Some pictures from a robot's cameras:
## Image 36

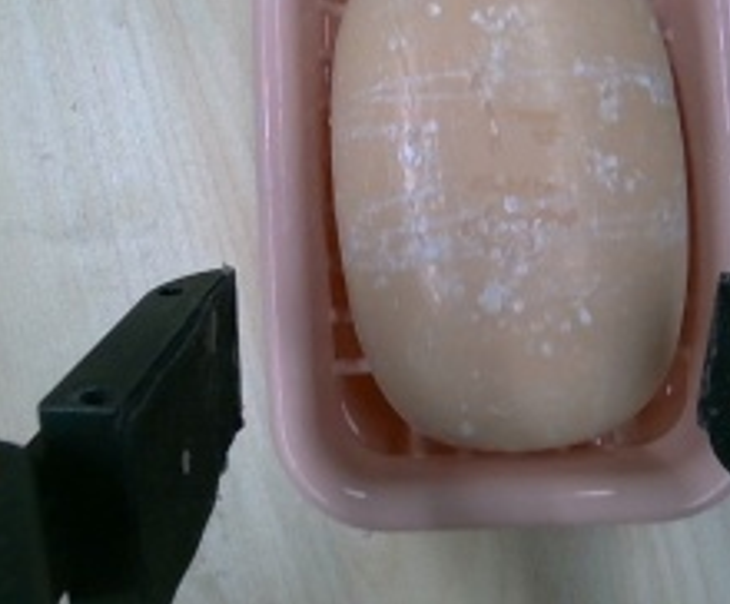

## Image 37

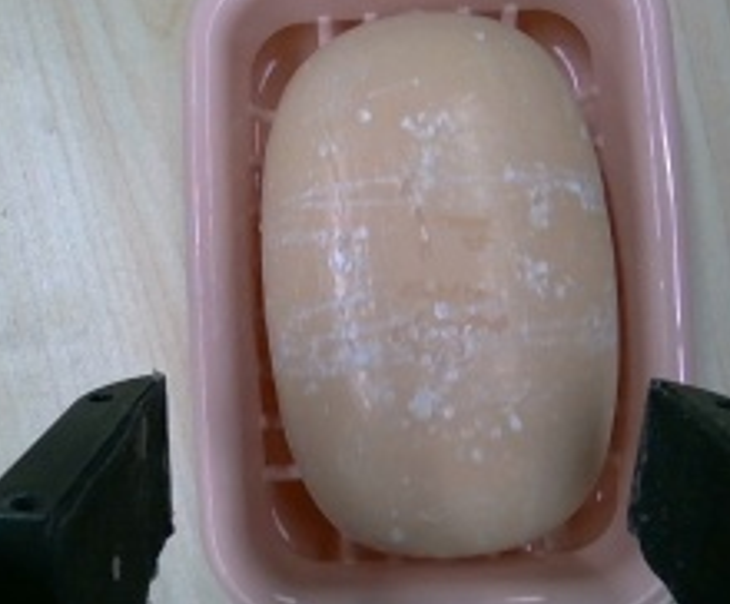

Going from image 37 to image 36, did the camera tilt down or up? down
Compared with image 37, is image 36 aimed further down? yes
